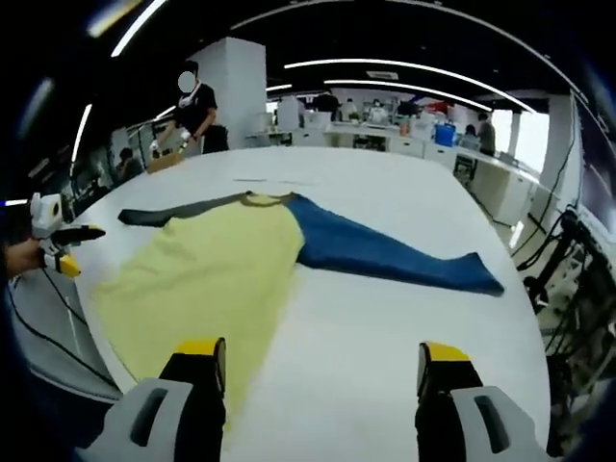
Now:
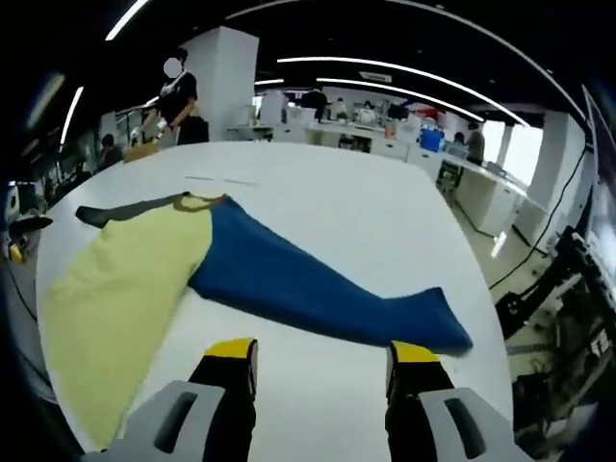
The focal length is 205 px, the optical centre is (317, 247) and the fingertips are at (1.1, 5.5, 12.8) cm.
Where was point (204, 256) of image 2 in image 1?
[304, 239]
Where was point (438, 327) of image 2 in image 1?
[479, 277]
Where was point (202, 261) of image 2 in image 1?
[304, 243]
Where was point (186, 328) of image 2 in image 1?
[307, 294]
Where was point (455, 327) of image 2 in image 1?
[491, 277]
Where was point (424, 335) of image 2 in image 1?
[471, 282]
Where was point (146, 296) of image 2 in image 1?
[254, 275]
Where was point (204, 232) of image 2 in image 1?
[290, 221]
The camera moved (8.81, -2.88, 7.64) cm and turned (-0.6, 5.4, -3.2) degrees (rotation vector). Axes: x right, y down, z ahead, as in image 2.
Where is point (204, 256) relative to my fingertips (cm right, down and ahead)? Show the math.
Match in image 1: (304, 239)
Lens distortion: too large to triangulate
Depth by eye ≈ 22.5 cm
Right of the camera ≈ -14.0 cm
Down from the camera ≈ 1.1 cm
From the fingertips = (right, down, depth) − fingertips = (-14.0, 1.1, 22.5) − (1.1, 5.5, 12.8) = (-15.1, -4.4, 9.7) cm
If I closed now, would that point be between the fingertips? no
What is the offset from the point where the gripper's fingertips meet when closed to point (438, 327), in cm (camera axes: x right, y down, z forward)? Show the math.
Match in image 1: (479, 277)
Lens distortion: too large to triangulate
Depth by eye ≈ 17.1 cm
Right of the camera ≈ 12.3 cm
Down from the camera ≈ 8.2 cm
From the fingertips = (right, down, depth) − fingertips = (12.3, 8.2, 17.1) − (1.1, 5.5, 12.8) = (11.2, 2.7, 4.3) cm
If I closed now, would that point be between the fingertips? no
